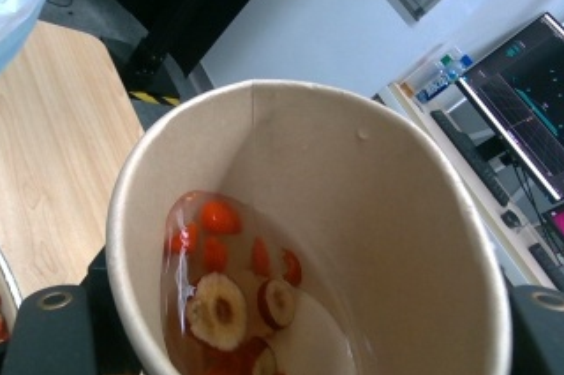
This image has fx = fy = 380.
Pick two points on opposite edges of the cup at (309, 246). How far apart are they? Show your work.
Physical size ≈ 7.0 cm
Opposite edges: (106, 246), (489, 246)
Size in pixels = 489 - 106 = 383 px
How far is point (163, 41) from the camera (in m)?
1.56
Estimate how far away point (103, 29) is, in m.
1.64
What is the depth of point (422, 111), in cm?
136.7
